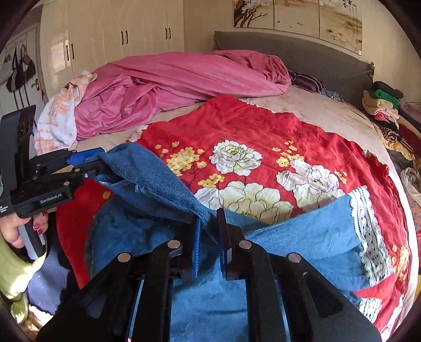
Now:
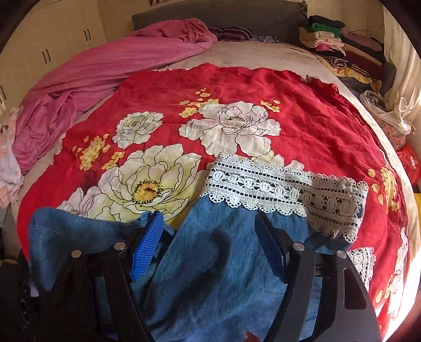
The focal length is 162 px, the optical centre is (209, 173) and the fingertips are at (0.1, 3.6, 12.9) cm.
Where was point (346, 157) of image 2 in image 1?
[382, 233]
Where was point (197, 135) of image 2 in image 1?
[290, 187]
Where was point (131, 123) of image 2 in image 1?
[230, 151]
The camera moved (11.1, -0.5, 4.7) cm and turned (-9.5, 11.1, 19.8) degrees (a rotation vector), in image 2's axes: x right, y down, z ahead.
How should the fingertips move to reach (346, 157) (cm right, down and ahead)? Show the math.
In image 1: (382, 233)
Lens distortion: too large to triangulate
Depth by eye ≈ 19.5 cm
Right of the camera ≈ 22.9 cm
Down from the camera ≈ -2.5 cm
From the fingertips = (right, down, depth) - fingertips = (22.9, -2.5, 19.5) - (0.1, 3.6, 12.9) = (22.8, -6.1, 6.6) cm
Between the fingers? no
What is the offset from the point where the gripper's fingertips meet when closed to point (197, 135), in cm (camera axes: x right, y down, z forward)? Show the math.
In image 1: (290, 187)
Lens distortion: too large to triangulate
Depth by eye ≈ 25.2 cm
Right of the camera = (x - centre x) * depth / focal length = (197 - 209) * 25.2 / 162 = -1.9 cm
Down from the camera = (y - centre y) * depth / focal length = (135 - 173) * 25.2 / 162 = -5.9 cm
From the fingertips = (right, down, depth) - fingertips = (-1.9, -5.9, 25.2) - (0.1, 3.6, 12.9) = (-2.0, -9.5, 12.3) cm
Between the fingers? no
